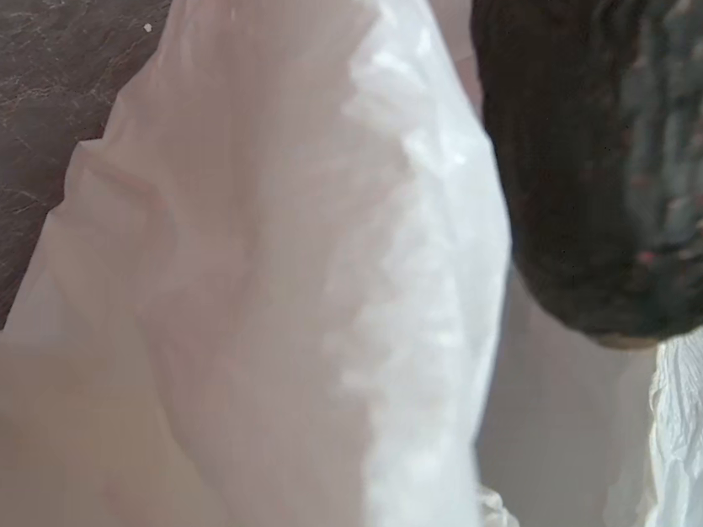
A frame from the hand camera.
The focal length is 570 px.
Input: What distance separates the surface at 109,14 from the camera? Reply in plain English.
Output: The estimated depth of the surface at 109,14 from the camera is 37.8 cm.
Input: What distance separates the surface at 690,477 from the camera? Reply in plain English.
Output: The estimated depth of the surface at 690,477 from the camera is 16.5 cm.
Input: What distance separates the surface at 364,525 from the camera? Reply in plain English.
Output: The estimated depth of the surface at 364,525 from the camera is 6.5 cm.
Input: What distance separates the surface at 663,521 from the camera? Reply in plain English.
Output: The estimated depth of the surface at 663,521 from the camera is 16.0 cm.
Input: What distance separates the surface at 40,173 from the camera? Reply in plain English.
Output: The estimated depth of the surface at 40,173 from the camera is 30.8 cm.
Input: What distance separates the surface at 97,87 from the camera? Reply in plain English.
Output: The estimated depth of the surface at 97,87 from the camera is 34.6 cm.
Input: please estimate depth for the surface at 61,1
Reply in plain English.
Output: The camera sees the surface at 61,1 at a depth of 36.9 cm.
